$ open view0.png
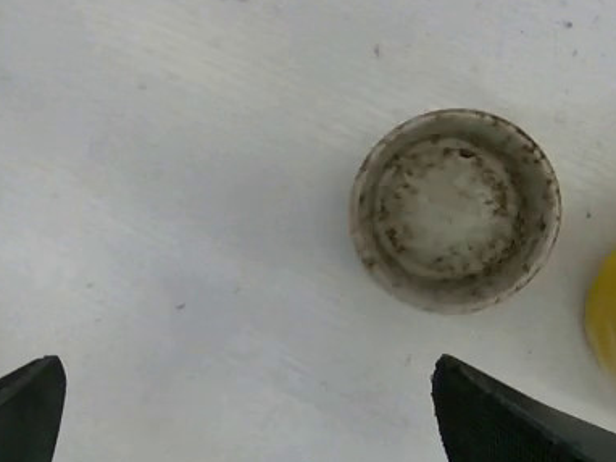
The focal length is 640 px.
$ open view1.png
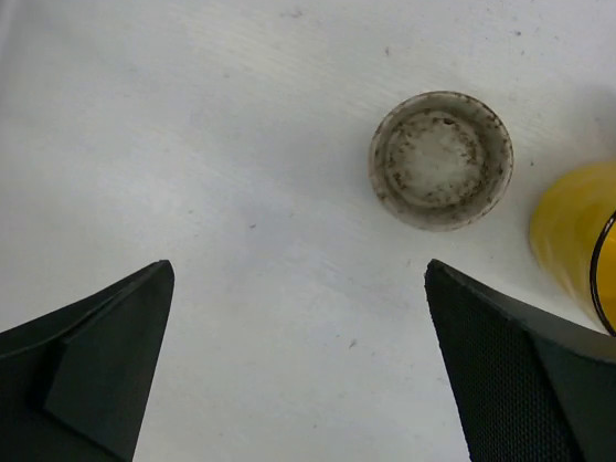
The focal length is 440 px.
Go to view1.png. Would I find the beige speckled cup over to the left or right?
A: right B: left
A
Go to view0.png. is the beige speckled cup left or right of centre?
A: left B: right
B
